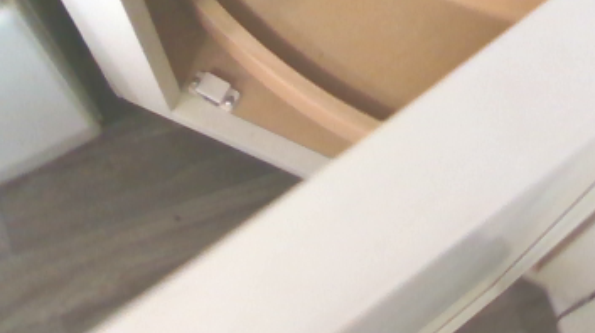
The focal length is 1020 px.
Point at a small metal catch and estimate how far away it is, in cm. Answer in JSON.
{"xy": [211, 89], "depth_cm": 83.2}
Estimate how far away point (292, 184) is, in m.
0.94
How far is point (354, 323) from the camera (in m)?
0.14
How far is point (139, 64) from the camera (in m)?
0.75
